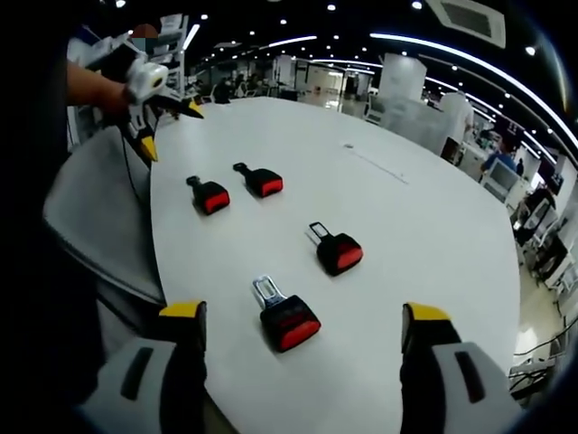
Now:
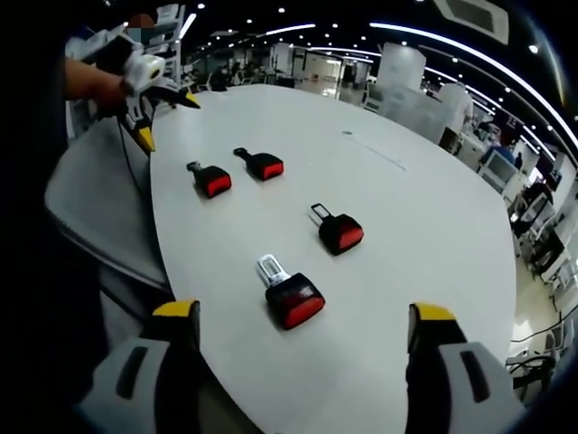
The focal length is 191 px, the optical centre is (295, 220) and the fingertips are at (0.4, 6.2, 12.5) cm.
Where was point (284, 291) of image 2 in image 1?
[280, 313]
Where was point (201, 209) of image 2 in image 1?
[200, 226]
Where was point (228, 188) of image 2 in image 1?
[226, 205]
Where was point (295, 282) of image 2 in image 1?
[291, 304]
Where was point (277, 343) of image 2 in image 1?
[272, 364]
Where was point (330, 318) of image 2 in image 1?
[326, 340]
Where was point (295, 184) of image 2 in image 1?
[294, 201]
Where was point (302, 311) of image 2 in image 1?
[298, 334]
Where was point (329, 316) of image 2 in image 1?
[325, 337]
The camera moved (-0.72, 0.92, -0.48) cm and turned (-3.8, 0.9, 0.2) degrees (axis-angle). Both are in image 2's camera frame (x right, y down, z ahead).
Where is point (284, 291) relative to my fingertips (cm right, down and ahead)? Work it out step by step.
In image 1: (280, 313)
Lens distortion: small
Corrected for the turn = (280, 313) rotated by (3.8, -0.9, -0.2) degrees = (278, 298)
Parallax in y = 298 - 291 = 7 px, too small to triangulate
Depth by eye ≈ 18.3 cm
Right of the camera ≈ -1.0 cm
Down from the camera ≈ 7.1 cm
From the fingertips = (right, down, depth) - fingertips = (-1.0, 7.1, 18.3) - (0.4, 6.2, 12.5) = (-1.4, 0.9, 5.8) cm
Would closing now pinch that exact spot? no
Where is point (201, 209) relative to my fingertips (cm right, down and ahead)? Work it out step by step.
In image 1: (200, 226)
Lens distortion: small
Corrected for the turn = (200, 226) rotated by (3.8, -0.9, -0.2) degrees = (196, 214)
Parallax in x = 196 - 201 = -5 px, too small to triangulate
Depth by eye ≈ 28.8 cm
Right of the camera ≈ -15.4 cm
Down from the camera ≈ -1.9 cm
From the fingertips = (right, down, depth) - fingertips = (-15.4, -1.9, 28.8) - (0.4, 6.2, 12.5) = (-15.8, -8.1, 16.3) cm
Would closing now pinch that exact spot? no
